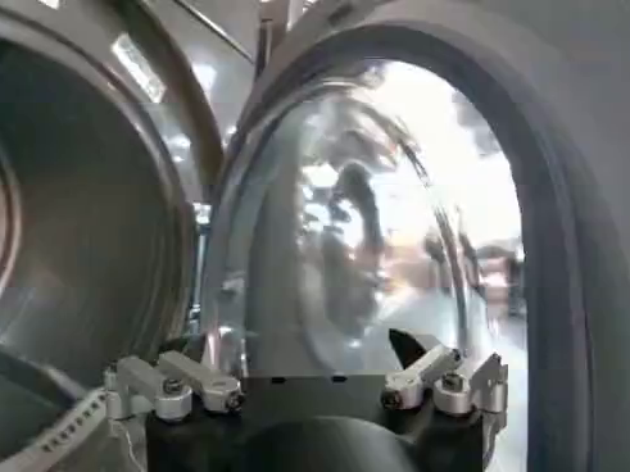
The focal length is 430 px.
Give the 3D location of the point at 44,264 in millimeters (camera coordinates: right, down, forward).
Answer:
(-607, 65, 902)

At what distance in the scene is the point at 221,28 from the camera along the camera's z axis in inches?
21.61

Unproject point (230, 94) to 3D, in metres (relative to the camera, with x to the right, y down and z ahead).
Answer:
(-0.118, -0.196, 0.582)

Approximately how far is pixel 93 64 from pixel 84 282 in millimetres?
557

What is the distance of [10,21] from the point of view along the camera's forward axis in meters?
0.340

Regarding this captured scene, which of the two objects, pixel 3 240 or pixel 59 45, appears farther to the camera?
pixel 3 240

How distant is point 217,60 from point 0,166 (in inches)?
28.84

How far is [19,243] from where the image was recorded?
0.953 meters

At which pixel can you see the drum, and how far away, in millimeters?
(0, 230), 958 millimeters

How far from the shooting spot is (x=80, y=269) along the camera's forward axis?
2.757ft

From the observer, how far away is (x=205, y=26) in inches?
20.77

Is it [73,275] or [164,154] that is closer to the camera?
[164,154]

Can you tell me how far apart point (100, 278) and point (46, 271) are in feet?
0.653

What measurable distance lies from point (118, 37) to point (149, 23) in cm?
3.6

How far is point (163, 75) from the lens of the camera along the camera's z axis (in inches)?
18.83

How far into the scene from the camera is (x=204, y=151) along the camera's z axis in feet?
1.755

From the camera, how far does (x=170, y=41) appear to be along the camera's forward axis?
1.497ft
